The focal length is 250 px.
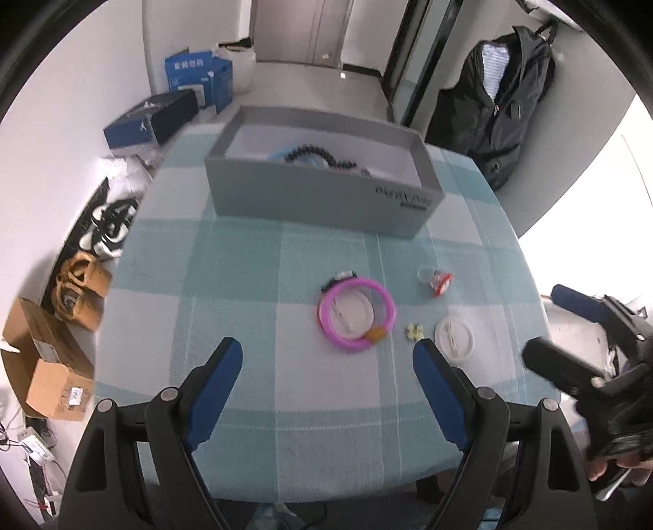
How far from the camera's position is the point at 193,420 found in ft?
0.198

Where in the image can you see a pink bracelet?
(357, 318)

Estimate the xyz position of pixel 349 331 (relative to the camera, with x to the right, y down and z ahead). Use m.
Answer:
(0.016, 0.038, 0.172)

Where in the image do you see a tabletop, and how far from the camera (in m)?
(253, 285), 0.177 m

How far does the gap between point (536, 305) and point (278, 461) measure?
301 millimetres

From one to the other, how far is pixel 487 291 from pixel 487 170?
12.94 inches

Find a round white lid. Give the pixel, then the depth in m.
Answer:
(454, 339), 0.183 m

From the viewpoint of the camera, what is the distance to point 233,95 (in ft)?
3.686

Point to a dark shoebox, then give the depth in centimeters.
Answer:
(151, 120), 55.2 centimeters

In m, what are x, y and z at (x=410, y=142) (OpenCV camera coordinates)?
(0.087, -0.140, 0.223)

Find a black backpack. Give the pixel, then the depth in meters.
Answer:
[506,102], 0.291 meters

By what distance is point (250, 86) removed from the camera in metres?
1.160

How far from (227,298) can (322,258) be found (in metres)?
0.079

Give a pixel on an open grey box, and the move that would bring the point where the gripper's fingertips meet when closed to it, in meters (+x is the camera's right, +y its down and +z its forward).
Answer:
[323, 192], offset (-0.002, -0.097, 0.045)

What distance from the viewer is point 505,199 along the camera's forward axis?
0.453 meters

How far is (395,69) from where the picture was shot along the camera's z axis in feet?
4.616

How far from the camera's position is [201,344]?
150 mm

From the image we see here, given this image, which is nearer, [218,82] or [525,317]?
[525,317]

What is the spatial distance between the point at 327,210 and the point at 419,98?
3.051 feet

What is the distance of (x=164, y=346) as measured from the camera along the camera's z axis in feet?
0.469

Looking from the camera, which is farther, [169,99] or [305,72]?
[305,72]

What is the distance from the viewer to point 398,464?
133 millimetres

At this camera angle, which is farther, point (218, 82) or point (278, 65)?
point (278, 65)
